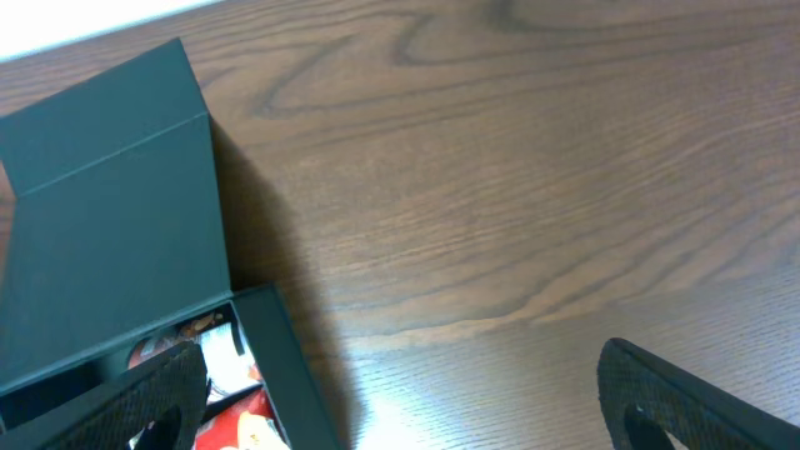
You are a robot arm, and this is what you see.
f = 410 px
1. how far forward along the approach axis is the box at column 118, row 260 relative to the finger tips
Around 20.9cm
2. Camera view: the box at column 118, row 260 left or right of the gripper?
Left
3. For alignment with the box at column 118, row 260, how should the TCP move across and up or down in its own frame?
Left 22.6cm; down 9.1cm
